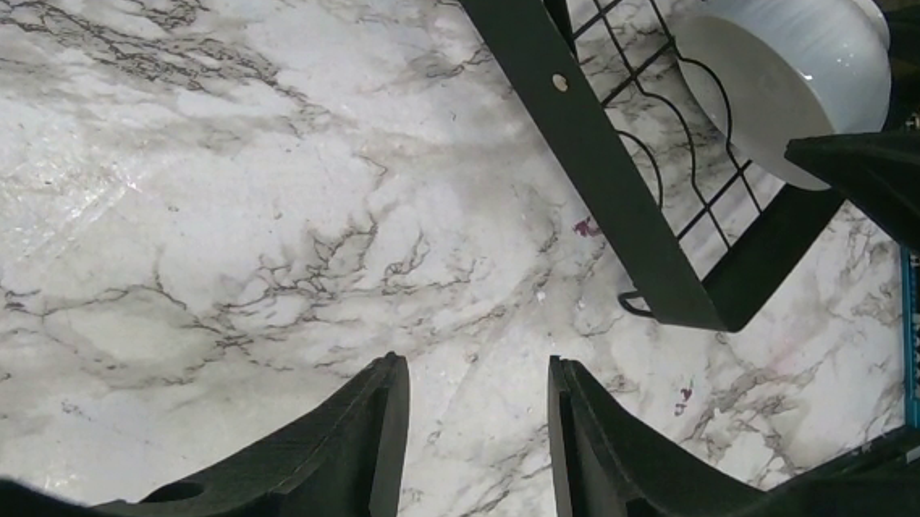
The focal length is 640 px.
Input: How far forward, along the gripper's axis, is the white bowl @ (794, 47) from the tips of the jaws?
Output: It's 18.3cm.
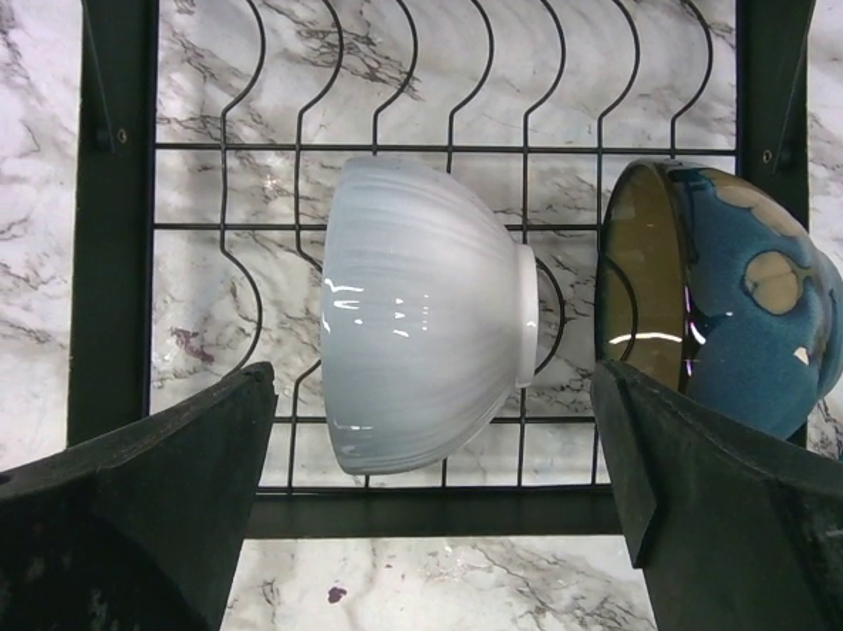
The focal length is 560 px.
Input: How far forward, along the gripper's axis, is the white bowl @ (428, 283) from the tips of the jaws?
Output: It's 2.7cm.
